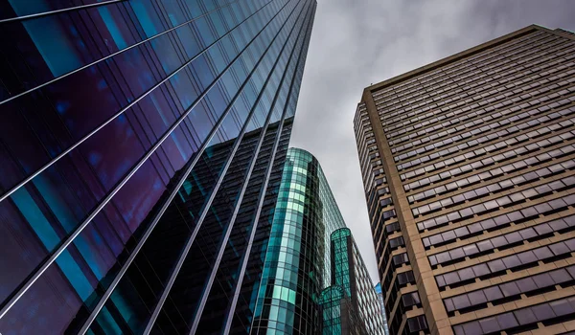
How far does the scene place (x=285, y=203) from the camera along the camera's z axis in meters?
64.9

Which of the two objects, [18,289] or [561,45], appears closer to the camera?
[18,289]

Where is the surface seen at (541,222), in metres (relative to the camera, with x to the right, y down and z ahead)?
(25.81, 5.59, 41.53)

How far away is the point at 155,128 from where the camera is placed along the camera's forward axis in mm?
17812

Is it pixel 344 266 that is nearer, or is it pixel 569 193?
pixel 569 193

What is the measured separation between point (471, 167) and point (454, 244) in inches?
561

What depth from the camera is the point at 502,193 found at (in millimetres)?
47188

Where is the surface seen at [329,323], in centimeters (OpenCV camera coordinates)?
(554, 2070, 5444)

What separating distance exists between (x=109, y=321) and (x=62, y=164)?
506 centimetres

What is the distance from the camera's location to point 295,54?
54.8m

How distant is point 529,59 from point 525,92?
1564 cm

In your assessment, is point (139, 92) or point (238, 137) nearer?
point (139, 92)

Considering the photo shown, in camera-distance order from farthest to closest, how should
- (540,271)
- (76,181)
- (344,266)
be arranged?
(344,266), (540,271), (76,181)

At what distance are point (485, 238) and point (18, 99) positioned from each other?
42932 millimetres

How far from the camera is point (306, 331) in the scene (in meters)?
48.0

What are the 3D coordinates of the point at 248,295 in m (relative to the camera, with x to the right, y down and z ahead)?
(-2.32, 7.64, 24.45)

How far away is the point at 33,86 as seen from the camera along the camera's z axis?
1204 centimetres

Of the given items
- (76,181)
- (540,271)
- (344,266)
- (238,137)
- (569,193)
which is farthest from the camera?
(344,266)

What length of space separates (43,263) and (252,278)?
15.7m

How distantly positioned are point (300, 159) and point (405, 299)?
41.1 meters

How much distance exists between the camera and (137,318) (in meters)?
13.9

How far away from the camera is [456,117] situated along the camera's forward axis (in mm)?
66125

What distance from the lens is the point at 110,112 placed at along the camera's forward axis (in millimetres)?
15000
